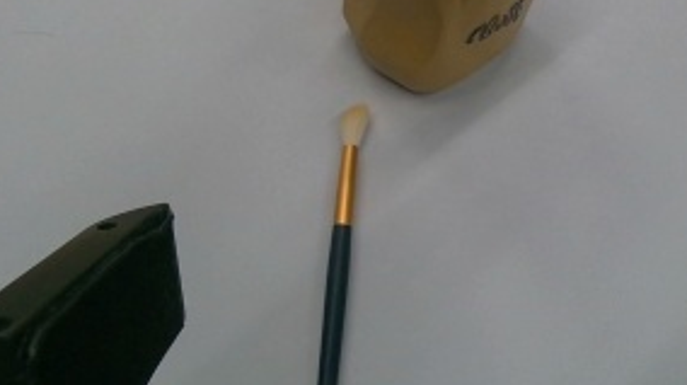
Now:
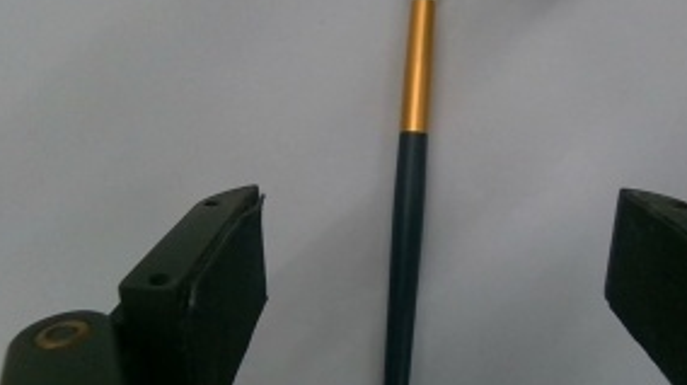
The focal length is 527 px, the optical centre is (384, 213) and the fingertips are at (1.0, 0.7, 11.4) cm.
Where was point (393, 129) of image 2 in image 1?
[327, 225]
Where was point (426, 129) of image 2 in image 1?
[352, 224]
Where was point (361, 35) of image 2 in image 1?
[309, 167]
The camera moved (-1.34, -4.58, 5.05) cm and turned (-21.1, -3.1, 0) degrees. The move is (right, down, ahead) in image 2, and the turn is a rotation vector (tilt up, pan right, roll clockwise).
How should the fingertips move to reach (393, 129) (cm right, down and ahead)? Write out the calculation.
In image 1: (327, 225)
Lens distortion: small
Corrected for the turn = (327, 225) rotated by (21.1, 3.1, 0) degrees = (353, 24)
Parallax in y = 24 - 129 = -105 px
Pixels from centre = 24 - 213 = -189 px
Depth = (focal length * move down - pixels from centre * move ahead) / parallax = (527 * (-4.58) - (-189) * 5.05) / (-105) = (-2413.66 - (-954.45)) / (-105) = -1459.21 / (-105) = 13.9 cm
Right of the camera = (x - centre x) * depth / focal length = (393 - 384) * 13.9 / 527 = 0.2 cm
Down from the camera = (y - centre y) * depth / focal length = (129 - 213) * 13.9 / 527 = -2.2 cm
From the fingertips = (right, down, depth) - fingertips = (0.2, -2.2, 13.9) - (1.0, 0.7, 11.4) = (-0.8, -2.9, 2.5) cm
Would the fingertips close on that exact spot? no
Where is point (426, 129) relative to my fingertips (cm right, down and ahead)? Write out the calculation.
In image 1: (352, 224)
Lens distortion: small
Corrected for the turn = (352, 224) rotated by (21.1, 3.1, 0) degrees = (380, 22)
Parallax in y = 22 - 129 = -107 px
Pixels from centre = 22 - 213 = -191 px
Depth = (focal length * move down - pixels from centre * move ahead) / parallax = (527 * (-4.58) - (-191) * 5.05) / (-107) = (-2413.66 - (-964.55)) / (-107) = -1449.11 / (-107) = 13.5 cm
Right of the camera = (x - centre x) * depth / focal length = (426 - 384) * 13.5 / 527 = 1.1 cm
Down from the camera = (y - centre y) * depth / focal length = (129 - 213) * 13.5 / 527 = -2.2 cm
From the fingertips = (right, down, depth) - fingertips = (1.1, -2.2, 13.5) - (1.0, 0.7, 11.4) = (0.1, -2.9, 2.1) cm
Would the fingertips close on that exact spot? no
